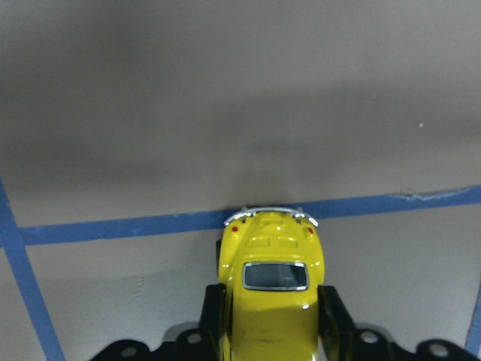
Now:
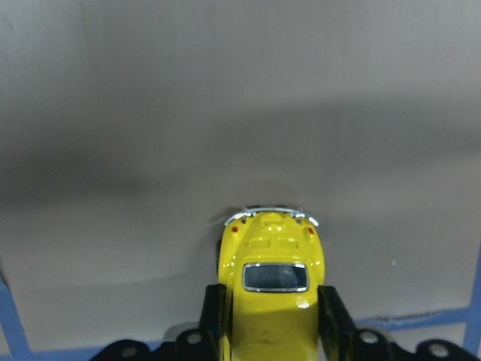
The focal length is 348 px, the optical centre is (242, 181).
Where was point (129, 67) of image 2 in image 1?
out of view
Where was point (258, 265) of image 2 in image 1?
moved
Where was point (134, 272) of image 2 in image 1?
[130, 136]
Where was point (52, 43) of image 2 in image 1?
out of view
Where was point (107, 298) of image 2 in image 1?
[101, 167]
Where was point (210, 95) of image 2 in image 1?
out of view
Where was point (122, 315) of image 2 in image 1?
[118, 189]
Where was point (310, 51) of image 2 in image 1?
out of view
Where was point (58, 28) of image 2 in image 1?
out of view
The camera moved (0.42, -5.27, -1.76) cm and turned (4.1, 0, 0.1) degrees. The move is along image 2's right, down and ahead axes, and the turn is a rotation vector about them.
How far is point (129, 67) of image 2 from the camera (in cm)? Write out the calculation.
In image 1: out of view, so can't triangulate
Depth by eye ~ 14.1 cm
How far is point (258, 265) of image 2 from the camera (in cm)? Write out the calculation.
In image 1: it moved, so can't triangulate
Depth by eye ~ 13.8 cm
